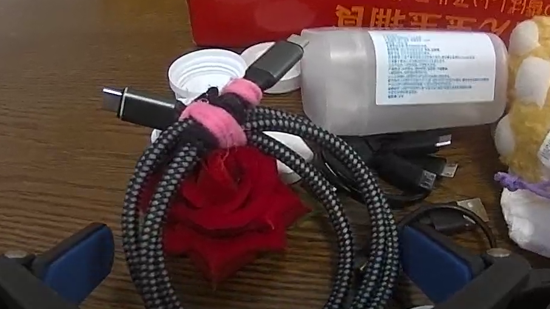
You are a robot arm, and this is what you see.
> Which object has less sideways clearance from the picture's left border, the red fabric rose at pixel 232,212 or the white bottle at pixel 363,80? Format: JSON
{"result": "the red fabric rose"}
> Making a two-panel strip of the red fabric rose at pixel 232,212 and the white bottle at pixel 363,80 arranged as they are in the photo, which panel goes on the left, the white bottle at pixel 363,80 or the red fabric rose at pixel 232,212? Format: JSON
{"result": "the red fabric rose"}
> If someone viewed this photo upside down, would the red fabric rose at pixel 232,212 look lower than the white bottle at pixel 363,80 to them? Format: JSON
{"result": "no"}
